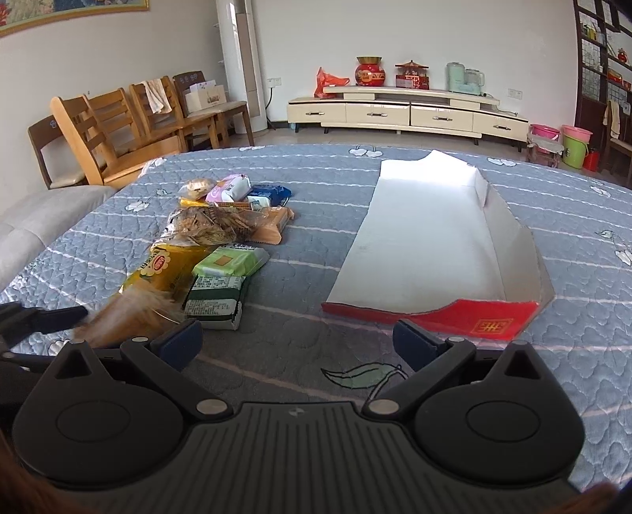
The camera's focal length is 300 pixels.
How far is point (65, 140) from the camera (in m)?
1.337
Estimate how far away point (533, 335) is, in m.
0.188
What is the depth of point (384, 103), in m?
2.323
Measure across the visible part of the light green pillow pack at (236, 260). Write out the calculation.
True size ≈ 6.7 cm
Opposite edges: (202, 260), (267, 261)
Size in the image = √((267 − 202)² + (261 − 260)²) = 65 px
